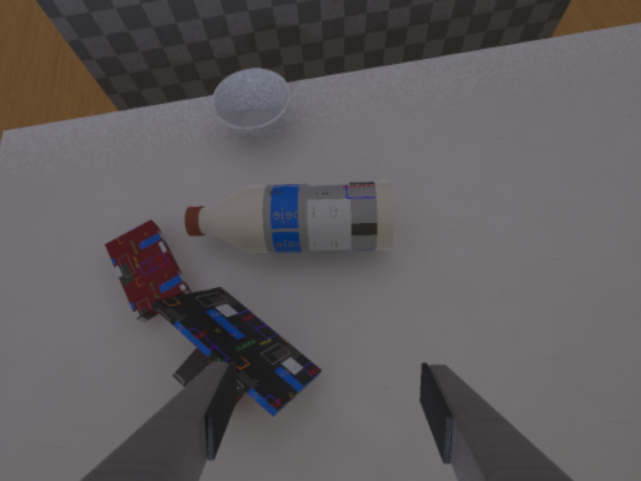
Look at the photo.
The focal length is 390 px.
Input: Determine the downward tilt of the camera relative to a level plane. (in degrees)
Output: 66
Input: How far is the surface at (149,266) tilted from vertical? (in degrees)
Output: 90
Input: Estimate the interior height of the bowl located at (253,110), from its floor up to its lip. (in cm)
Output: 3.9
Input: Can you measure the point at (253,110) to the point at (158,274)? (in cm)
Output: 23.4
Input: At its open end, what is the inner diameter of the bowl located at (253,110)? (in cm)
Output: 8.5
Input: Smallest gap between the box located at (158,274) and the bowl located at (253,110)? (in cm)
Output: 13.1
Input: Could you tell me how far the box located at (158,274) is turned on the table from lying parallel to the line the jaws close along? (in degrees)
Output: 57
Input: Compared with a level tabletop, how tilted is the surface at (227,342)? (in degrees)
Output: 60
